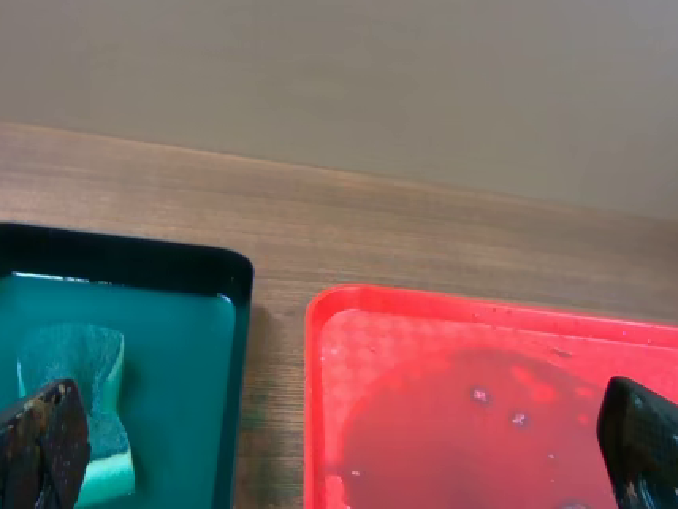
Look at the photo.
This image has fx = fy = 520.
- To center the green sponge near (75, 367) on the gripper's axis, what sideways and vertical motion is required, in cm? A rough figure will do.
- Aligning the claw with the green sponge near (75, 367) in gripper coordinates takes 14 centimeters left and 11 centimeters down.
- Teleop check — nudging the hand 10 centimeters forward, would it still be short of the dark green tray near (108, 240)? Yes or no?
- yes
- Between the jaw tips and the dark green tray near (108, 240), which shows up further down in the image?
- In the image, the jaw tips appear further down.
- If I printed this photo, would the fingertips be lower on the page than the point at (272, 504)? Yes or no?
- No.
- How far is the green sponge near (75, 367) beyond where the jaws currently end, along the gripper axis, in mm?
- The green sponge near (75, 367) is 132 millimeters ahead.
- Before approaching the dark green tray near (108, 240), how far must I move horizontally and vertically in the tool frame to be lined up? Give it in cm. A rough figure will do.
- Aligning the claw with the dark green tray near (108, 240) in the tool frame takes 16 centimeters left and 9 centimeters down.
